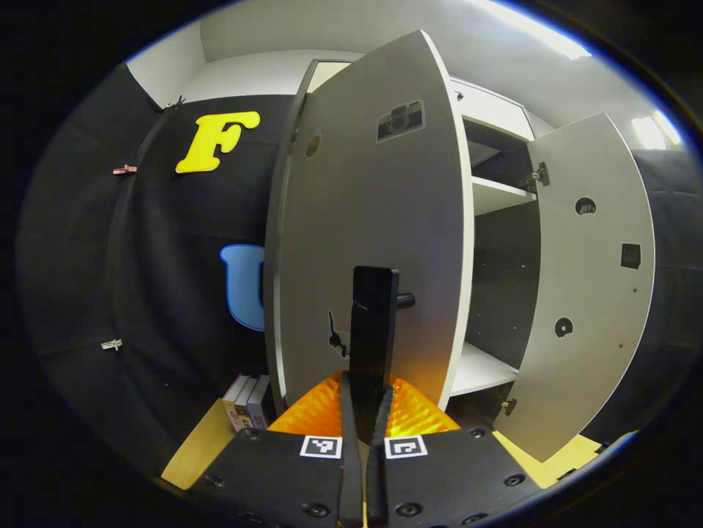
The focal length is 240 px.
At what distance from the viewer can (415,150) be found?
138 mm

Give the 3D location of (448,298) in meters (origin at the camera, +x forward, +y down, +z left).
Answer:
(0.121, 0.021, -0.054)

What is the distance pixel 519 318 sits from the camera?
1.319 feet

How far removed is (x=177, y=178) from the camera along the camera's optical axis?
22.40 inches

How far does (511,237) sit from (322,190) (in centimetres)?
45.0

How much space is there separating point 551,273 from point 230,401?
28.71 inches

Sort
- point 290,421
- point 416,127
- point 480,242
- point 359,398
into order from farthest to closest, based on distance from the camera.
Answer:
point 480,242, point 416,127, point 359,398, point 290,421

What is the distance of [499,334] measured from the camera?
46.3 centimetres

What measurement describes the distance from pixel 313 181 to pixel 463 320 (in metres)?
0.219

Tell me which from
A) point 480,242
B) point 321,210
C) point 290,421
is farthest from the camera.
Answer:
point 480,242

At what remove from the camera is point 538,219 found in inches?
13.86

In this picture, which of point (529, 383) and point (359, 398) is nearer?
point (359, 398)

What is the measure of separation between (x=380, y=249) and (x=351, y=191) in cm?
6.8

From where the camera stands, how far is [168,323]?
566mm

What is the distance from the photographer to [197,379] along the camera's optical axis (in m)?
0.582

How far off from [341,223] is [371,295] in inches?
4.10

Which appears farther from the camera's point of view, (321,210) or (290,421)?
(321,210)

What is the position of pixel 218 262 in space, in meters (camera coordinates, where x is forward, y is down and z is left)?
(0.610, -0.008, 0.391)

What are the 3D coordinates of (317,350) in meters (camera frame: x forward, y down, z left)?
(0.221, 0.099, 0.035)

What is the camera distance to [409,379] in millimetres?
131

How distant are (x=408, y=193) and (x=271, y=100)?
0.870 metres

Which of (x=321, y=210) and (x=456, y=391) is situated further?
(x=456, y=391)

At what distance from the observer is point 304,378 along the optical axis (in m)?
0.242
